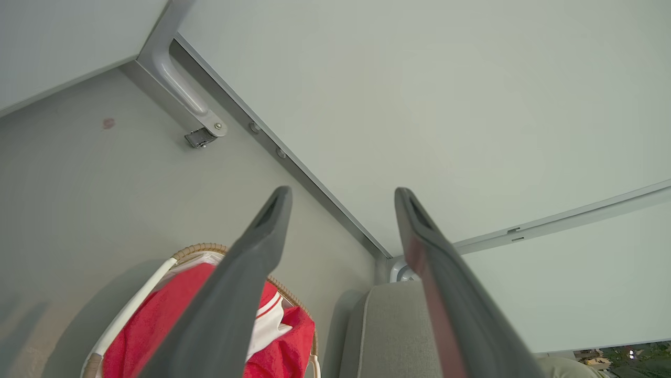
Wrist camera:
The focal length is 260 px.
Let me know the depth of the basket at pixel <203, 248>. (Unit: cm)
About 35.0 centimetres
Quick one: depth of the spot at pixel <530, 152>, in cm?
About 57.7 centimetres
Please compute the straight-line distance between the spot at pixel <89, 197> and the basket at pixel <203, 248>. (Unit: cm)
About 21.8 centimetres
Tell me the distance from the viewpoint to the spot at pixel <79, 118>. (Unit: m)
About 0.412 metres
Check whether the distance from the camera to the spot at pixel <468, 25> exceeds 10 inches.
Yes
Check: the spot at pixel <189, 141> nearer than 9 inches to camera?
No
